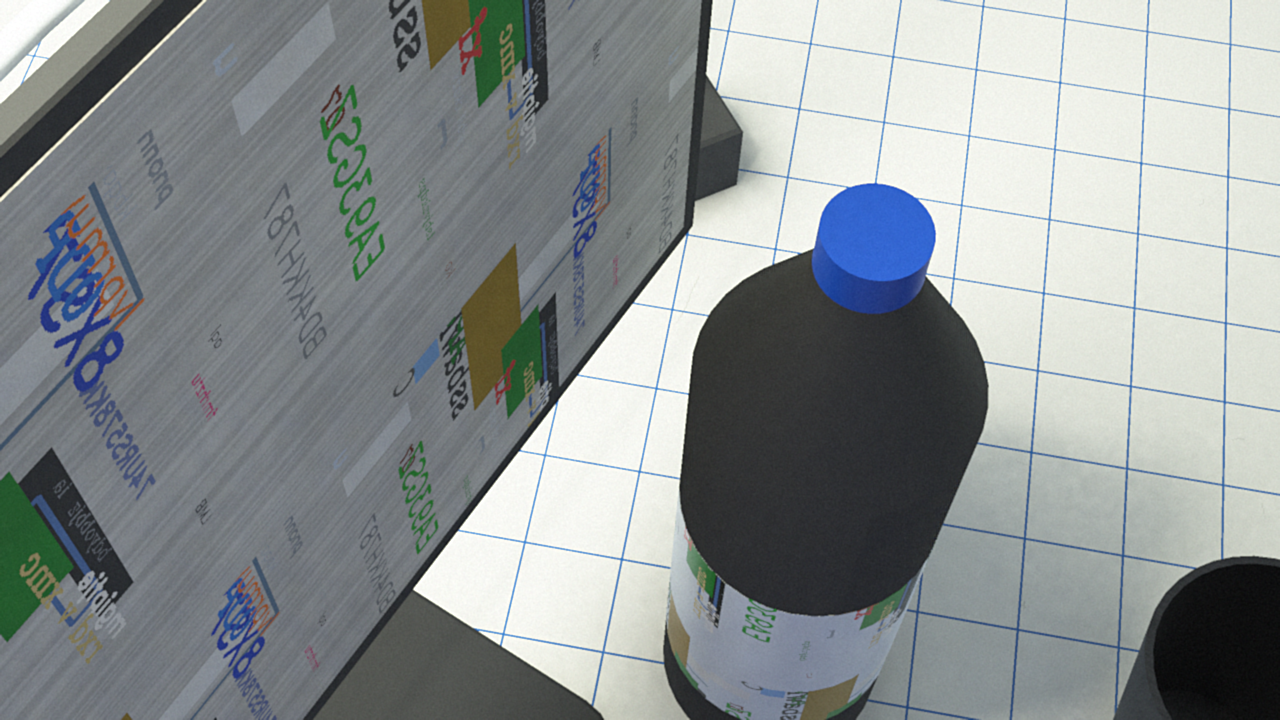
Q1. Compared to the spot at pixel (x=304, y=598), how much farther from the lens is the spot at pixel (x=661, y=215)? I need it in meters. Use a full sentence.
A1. Subtracting the depth of the spot at pixel (x=304, y=598) from that of the spot at pixel (x=661, y=215) gives 0.122 metres.

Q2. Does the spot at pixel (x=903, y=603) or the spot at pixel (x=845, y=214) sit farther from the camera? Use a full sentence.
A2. Between the spot at pixel (x=903, y=603) and the spot at pixel (x=845, y=214), the one lying at greater depth is the spot at pixel (x=903, y=603).

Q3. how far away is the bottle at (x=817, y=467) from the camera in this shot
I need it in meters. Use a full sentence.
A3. In this image, the depth of the bottle at (x=817, y=467) is roughly 0.480 metres.

